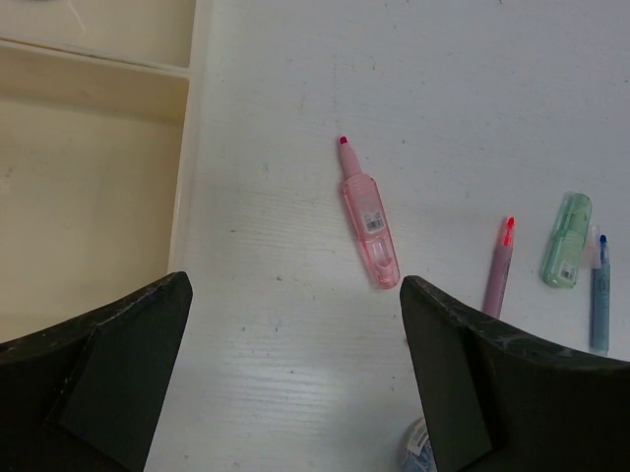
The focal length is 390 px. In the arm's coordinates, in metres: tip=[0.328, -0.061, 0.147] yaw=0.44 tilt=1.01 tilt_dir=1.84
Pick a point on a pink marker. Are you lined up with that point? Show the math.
Pink marker: at (369, 231)
Going straight down, the gripper lands at: (253, 281)
Offset right in the picture ≈ 0.082 m
Offset up in the picture ≈ 0.036 m
Picture right, in the arm's axes = (cos(yaw), sin(yaw)) = (cos(0.44), sin(0.44)) = (0.905, 0.426)
Picture up, in the arm's axes = (-sin(yaw), cos(yaw)) = (-0.426, 0.905)
Move = offset right × picture right + offset up × picture up = 0.082 × (0.905, 0.426) + 0.036 × (-0.426, 0.905) = (0.059, 0.068) m
New position = tip + move = (0.328, -0.061) + (0.059, 0.068) = (0.387, 0.007) m
Length of the move = √(0.059² + 0.068²) = 0.090 m
Lined up (within 0.02 m)? 0.090 ≥ 0.02, so no
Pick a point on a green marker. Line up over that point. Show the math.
Green marker: at (566, 254)
Going straight down, the gripper lands at: (253, 281)
Offset right in the picture ≈ 0.259 m
Offset up in the picture ≈ 0.023 m
Picture right, in the arm's axes = (cos(yaw), sin(yaw)) = (cos(0.44), sin(0.44)) = (0.905, 0.426)
Picture up, in the arm's axes = (-sin(yaw), cos(yaw)) = (-0.426, 0.905)
Move = offset right × picture right + offset up × picture up = 0.259 × (0.905, 0.426) + 0.023 × (-0.426, 0.905) = (0.225, 0.131) m
New position = tip + move = (0.328, -0.061) + (0.225, 0.131) = (0.553, 0.070) m
Length of the move = √(0.225² + 0.131²) = 0.260 m
Already lined up (within 0.02 m)? 0.260 ≥ 0.02, so no
